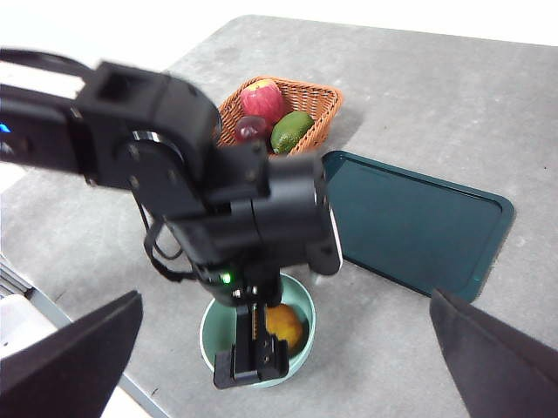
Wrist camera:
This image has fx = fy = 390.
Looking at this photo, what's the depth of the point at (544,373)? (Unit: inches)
3.0 inches.
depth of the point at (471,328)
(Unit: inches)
3.9 inches.
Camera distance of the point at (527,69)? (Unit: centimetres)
63.3 centimetres.
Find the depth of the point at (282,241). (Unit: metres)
0.248 metres.
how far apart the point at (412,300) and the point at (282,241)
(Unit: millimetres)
243 millimetres.
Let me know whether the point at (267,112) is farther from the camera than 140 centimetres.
No.
